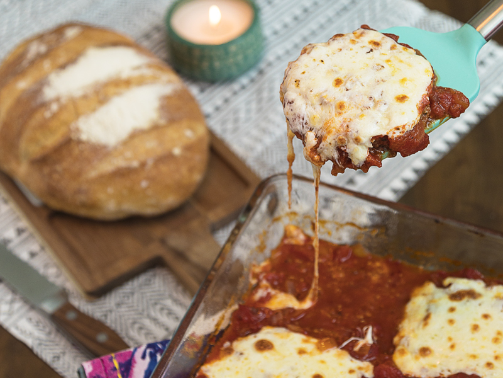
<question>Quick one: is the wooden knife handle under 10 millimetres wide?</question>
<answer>no</answer>
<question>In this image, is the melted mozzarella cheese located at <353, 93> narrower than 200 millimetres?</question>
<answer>yes</answer>
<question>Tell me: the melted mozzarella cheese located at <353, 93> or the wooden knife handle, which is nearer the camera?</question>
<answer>the melted mozzarella cheese</answer>
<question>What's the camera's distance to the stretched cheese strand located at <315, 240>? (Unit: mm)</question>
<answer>about 644 millimetres</answer>
